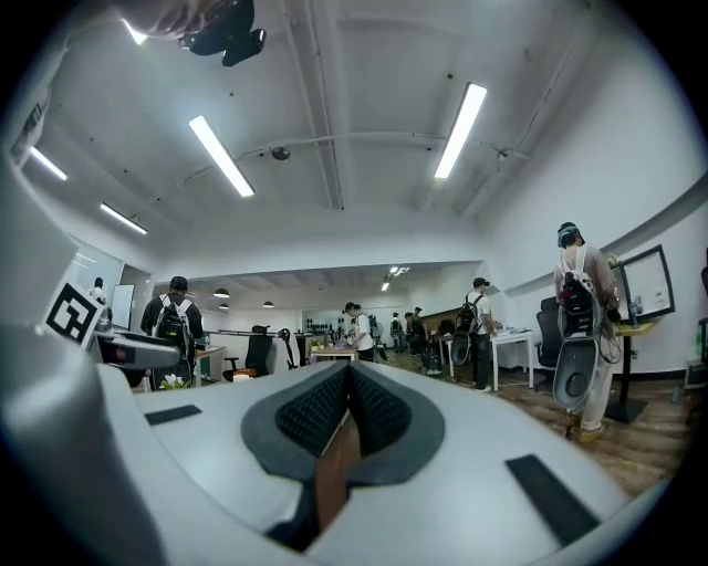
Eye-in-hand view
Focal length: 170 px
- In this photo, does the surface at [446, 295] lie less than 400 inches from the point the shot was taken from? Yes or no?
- yes
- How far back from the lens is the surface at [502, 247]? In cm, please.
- 234.5 centimeters
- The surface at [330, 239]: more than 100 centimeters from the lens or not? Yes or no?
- yes
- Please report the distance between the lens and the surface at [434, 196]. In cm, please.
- 261.3 centimeters
